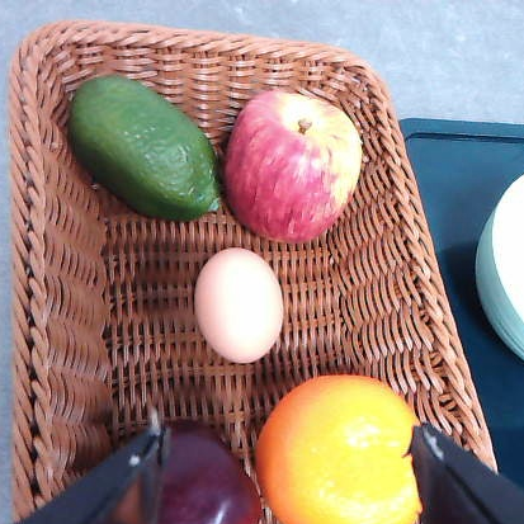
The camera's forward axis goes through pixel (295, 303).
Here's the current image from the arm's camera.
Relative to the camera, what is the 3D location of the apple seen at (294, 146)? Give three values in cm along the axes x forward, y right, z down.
(27.5, 0.0, -7.5)
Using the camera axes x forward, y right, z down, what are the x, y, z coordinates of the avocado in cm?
(27.7, -7.3, -7.4)
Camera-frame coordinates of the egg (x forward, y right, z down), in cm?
(27.5, -2.8, -0.5)
